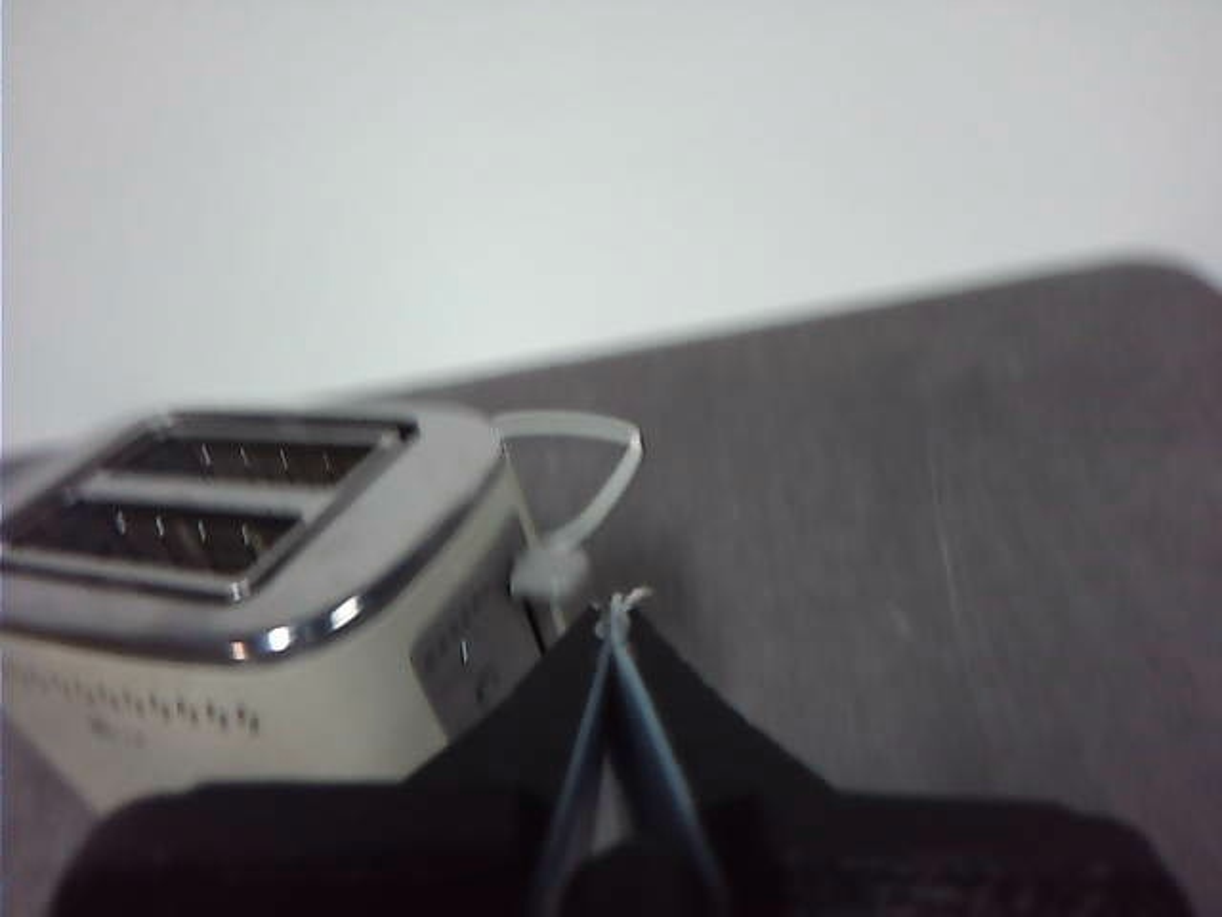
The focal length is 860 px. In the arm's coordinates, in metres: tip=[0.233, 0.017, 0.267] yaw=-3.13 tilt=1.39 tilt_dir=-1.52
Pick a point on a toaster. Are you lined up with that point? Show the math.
Toaster: at (252, 597)
Where the gripper would land, going straight down: below the picture
Gap right in the picture ≈ -0.143 m
Gap up in the picture ≈ 0.125 m
Picture right, in the arm's axes = (cos(yaw), sin(yaw)) = (cos(-3.13), sin(-3.13)) = (-1.000, -0.012)
Picture up, in the arm's axes = (-sin(yaw), cos(yaw)) = (0.012, -1.000)
Move = gap right × picture right + gap up × picture up = -0.143 × (-1.000, -0.012) + 0.125 × (0.012, -1.000) = (0.144, -0.123) m
Goal = tip + move = (0.233, 0.017) + (0.144, -0.123) = (0.377, -0.106) m
Length of the move = √(0.144² + (-0.123)²) = 0.189 m
Lined up (within 0.02 m)? 0.189 ≥ 0.02, so no
